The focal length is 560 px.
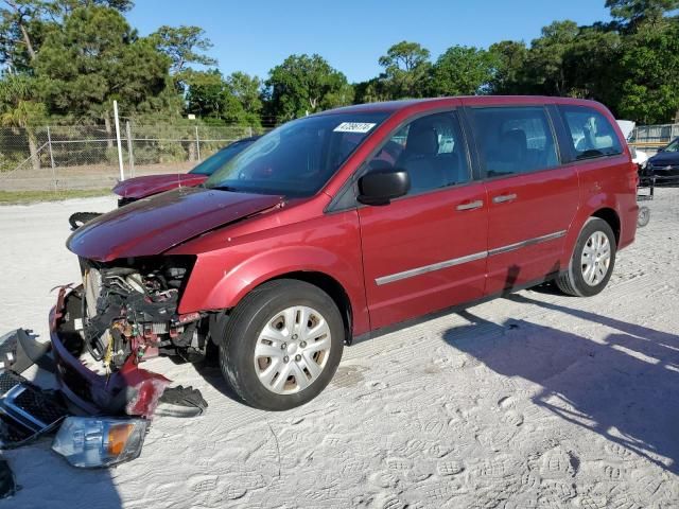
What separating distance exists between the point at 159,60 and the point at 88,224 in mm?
34926

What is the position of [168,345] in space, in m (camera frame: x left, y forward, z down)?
(1.07, 3.46, 0.56)

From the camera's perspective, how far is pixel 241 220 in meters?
3.35

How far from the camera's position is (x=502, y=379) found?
12.5 feet

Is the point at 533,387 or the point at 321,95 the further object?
the point at 321,95

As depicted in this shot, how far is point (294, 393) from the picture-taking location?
3.46 metres

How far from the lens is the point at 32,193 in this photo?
17859mm

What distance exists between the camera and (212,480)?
2.81 meters

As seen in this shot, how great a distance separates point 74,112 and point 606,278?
111 feet

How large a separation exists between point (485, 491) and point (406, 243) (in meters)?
1.72

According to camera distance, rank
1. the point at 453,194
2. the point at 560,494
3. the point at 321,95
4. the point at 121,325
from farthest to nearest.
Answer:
the point at 321,95 > the point at 453,194 > the point at 121,325 > the point at 560,494

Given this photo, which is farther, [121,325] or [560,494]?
[121,325]

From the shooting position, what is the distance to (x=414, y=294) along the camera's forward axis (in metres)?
4.01

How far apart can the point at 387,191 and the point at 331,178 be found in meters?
0.39

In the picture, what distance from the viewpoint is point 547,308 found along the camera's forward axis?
17.2ft

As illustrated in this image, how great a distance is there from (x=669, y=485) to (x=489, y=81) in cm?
6592

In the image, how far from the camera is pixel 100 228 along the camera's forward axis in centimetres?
363

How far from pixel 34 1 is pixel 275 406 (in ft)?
145

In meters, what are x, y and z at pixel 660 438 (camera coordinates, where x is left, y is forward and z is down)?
(-1.76, 3.05, 1.01)

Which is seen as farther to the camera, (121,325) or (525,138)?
(525,138)

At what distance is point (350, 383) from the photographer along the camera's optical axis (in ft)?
12.6

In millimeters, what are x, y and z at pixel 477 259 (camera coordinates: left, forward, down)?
(-1081, 4336, 37)

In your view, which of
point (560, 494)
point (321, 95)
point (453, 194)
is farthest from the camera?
point (321, 95)
